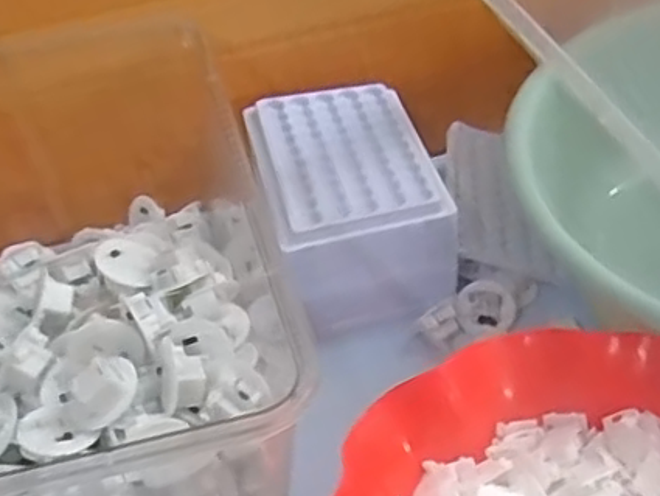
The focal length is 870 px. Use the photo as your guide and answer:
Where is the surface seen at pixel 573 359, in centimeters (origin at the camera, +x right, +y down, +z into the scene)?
(11.4, 5.2, 40.0)

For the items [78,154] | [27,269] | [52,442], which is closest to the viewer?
[52,442]

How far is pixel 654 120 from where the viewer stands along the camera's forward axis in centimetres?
61.2

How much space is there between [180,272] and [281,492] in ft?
0.36

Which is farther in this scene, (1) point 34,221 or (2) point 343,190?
(1) point 34,221

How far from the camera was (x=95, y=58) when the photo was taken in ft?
1.73

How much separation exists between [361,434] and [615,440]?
119 mm

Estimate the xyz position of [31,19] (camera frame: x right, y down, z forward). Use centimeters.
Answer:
(-16.7, -12.8, 49.8)

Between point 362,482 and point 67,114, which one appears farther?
point 67,114

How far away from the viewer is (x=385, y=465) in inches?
14.88

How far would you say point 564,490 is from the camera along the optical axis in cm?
37.4

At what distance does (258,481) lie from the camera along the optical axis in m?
0.37

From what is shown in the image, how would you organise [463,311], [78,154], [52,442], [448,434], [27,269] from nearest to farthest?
[52,442] → [448,434] → [27,269] → [463,311] → [78,154]

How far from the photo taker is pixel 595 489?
0.37 meters

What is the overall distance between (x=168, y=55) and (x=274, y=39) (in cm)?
6.7

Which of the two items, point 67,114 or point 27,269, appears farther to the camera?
point 67,114

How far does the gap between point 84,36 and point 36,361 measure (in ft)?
0.71

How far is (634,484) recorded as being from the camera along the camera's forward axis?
0.37m

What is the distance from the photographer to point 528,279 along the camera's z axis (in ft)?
1.66

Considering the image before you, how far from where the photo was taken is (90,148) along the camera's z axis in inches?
22.22

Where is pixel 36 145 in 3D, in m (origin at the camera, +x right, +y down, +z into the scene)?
(-0.185, -0.064, 0.555)

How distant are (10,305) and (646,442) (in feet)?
1.01

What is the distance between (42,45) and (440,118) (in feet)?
0.84
